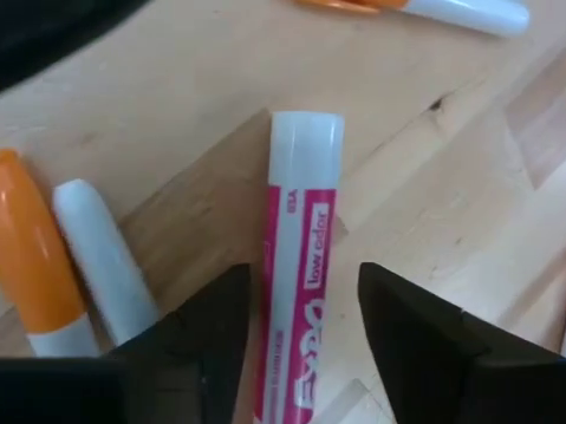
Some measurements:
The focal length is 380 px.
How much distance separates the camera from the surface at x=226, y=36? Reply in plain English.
Depth: 8.4 centimeters.
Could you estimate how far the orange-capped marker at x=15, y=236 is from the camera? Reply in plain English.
Somewhere near 7.1 centimeters.
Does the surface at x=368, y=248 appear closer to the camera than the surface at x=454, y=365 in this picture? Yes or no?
no
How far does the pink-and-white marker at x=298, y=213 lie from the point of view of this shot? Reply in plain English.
Roughly 8.3 centimeters from the viewpoint.
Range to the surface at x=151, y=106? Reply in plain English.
The camera is 8.1 centimeters from the surface at x=151, y=106.
